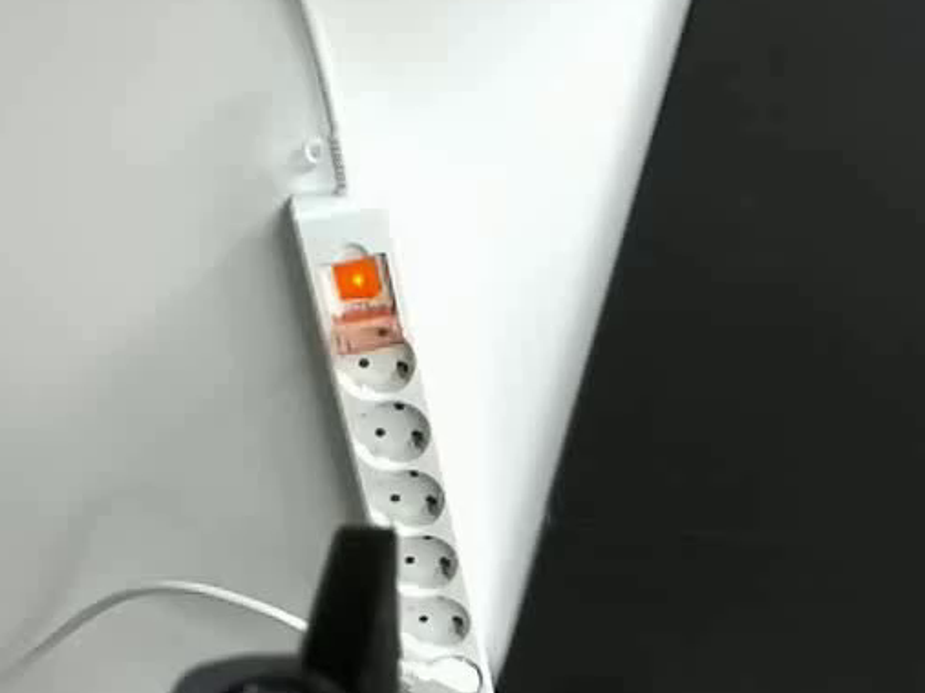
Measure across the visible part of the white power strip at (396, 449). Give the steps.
Real size ≈ 4.7 cm
Edges: (351, 460), (436, 441)
Size in the image = √((436 − 351)² + (460 − 441)²) = 87 px
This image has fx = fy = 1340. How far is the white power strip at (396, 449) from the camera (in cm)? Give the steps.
Distance = focal length × real size ÷ size in the image = 1340 × 4.7 ÷ 87 = 72.4 cm
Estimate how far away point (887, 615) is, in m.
0.877
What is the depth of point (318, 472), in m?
0.761
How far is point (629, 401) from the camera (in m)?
0.769
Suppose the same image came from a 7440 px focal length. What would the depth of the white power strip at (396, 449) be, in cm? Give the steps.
Distance = focal length × real size ÷ size in the image = 7440 × 4.7 ÷ 87 = 401.9 cm
